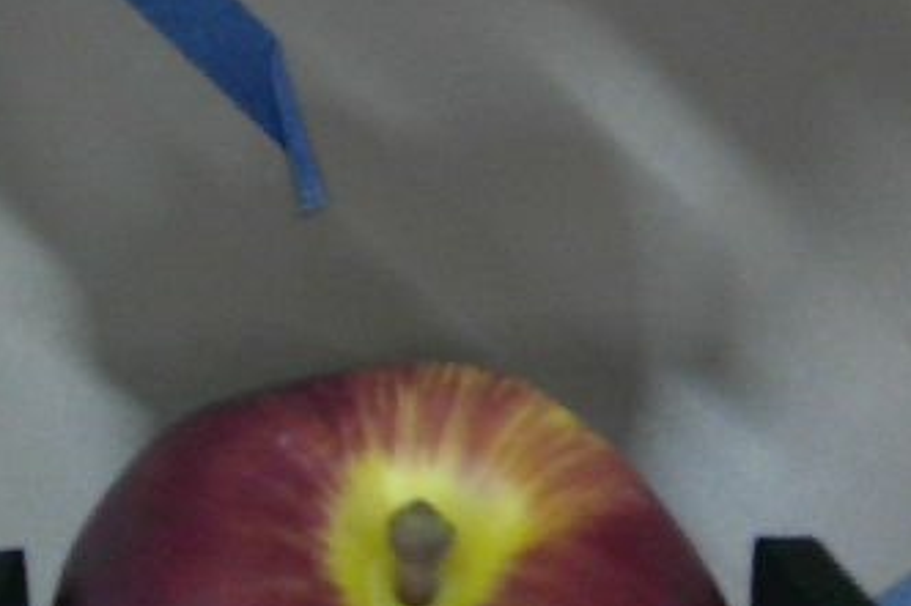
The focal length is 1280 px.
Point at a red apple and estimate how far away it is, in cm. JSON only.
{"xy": [374, 571], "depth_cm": 13.5}
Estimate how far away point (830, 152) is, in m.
0.15
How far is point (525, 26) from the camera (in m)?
0.15
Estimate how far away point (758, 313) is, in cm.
16.1
